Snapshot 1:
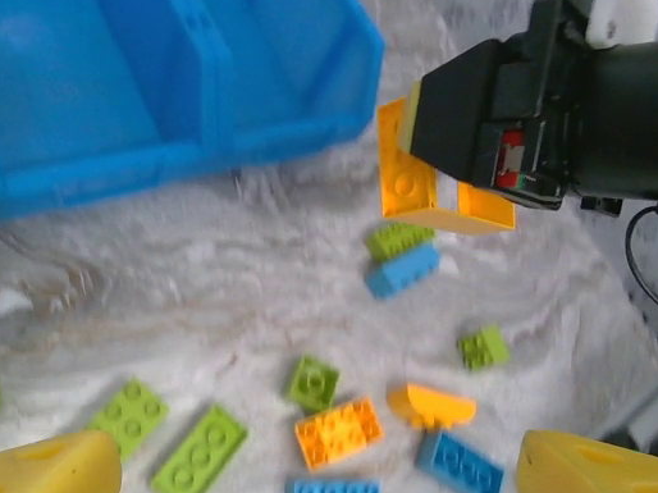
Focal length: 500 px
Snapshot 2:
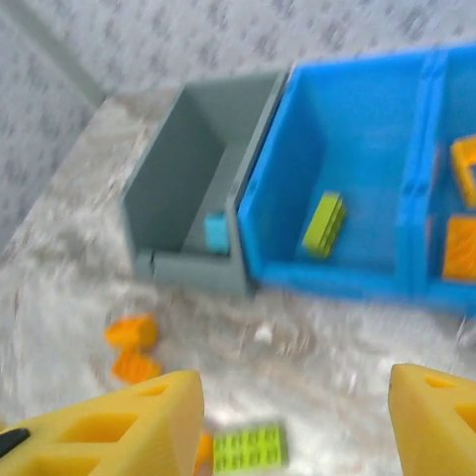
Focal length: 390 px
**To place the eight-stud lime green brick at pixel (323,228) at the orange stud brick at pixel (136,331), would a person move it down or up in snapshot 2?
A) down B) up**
A

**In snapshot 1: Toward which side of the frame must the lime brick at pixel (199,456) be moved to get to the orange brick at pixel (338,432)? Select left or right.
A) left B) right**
B

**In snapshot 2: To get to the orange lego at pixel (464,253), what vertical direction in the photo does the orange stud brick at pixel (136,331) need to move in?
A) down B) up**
B

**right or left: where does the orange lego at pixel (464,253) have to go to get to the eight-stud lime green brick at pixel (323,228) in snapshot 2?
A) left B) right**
A

